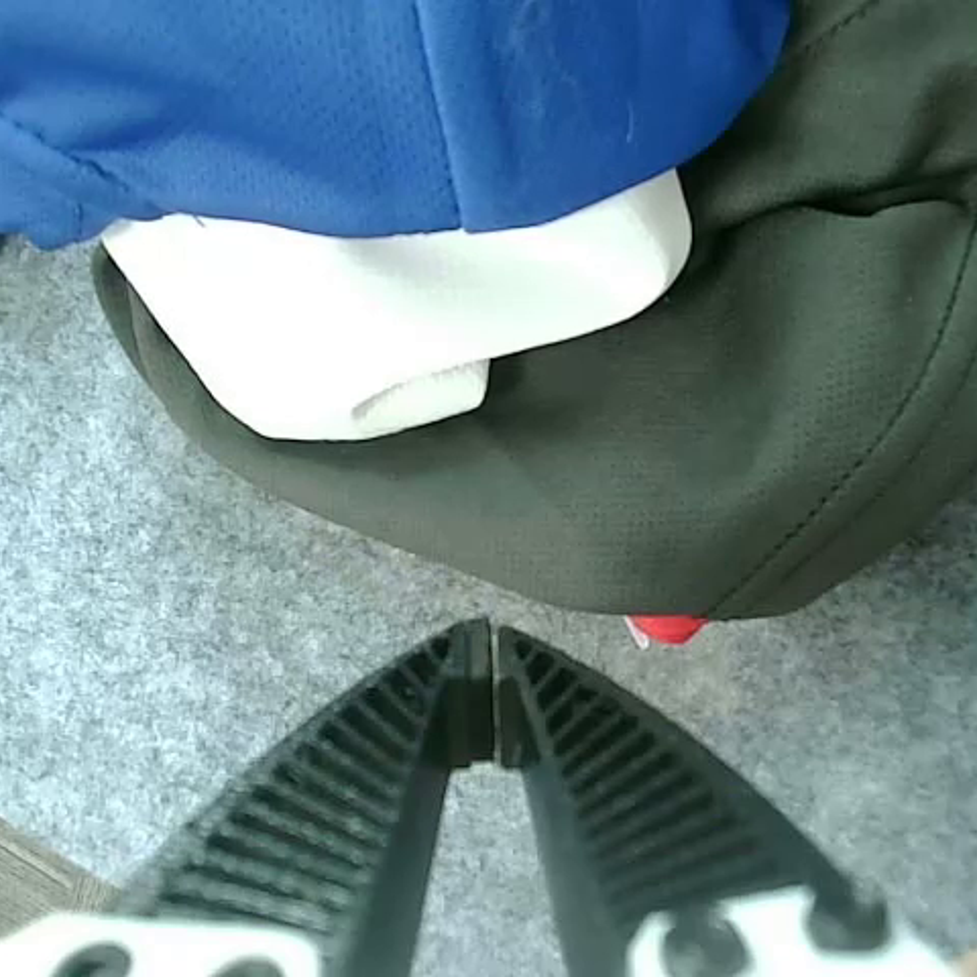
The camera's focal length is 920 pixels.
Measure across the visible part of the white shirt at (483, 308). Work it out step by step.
Real span ≈ 8.5 cm
Endpoints: (168, 336), (664, 292)
Span in pixels = √((664 - 168)² + (336 - 292)²) = 498 px
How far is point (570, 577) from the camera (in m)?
0.152
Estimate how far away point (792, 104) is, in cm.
14.6
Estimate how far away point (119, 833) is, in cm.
23.9
